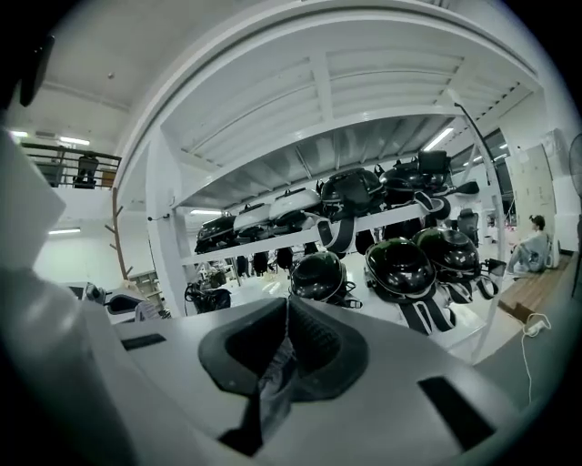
Question: What distance is pixel 273,163 from the camera at?
Answer: 28.6 inches

Question: Pixel 213,246 or pixel 299,214: which one is farther away from the camera?
Answer: pixel 213,246

Question: Kindly provide the distance between pixel 213,246 and pixel 211,246.
Answer: 0.5 inches

Question: Would you say pixel 201,160 lies more than 33 inches from where the camera is?
Answer: yep

Question: Which sits further from the lens, pixel 249,130 or pixel 210,171?
Answer: pixel 210,171

Question: distance from camera to pixel 211,246?
Answer: 31.6 inches

